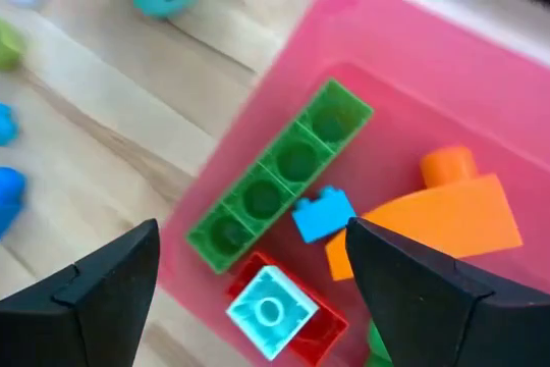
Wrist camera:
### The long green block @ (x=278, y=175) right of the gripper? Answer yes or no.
Yes.

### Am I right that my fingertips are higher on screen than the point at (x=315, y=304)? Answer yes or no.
Yes.

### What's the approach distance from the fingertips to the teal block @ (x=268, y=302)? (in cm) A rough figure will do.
4 centimeters.

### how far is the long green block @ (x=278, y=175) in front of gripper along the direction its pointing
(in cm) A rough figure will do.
9 centimeters.

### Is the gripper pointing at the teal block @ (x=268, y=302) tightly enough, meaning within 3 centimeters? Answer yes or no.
No.

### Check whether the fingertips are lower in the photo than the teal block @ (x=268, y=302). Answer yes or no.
No.

